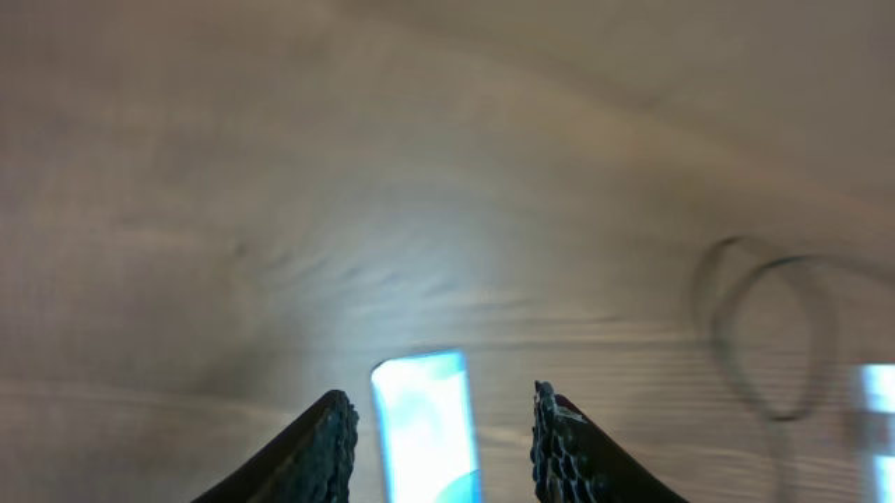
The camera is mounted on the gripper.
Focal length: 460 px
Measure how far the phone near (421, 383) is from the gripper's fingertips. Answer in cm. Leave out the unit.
29.7

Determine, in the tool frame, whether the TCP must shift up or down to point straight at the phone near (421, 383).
down

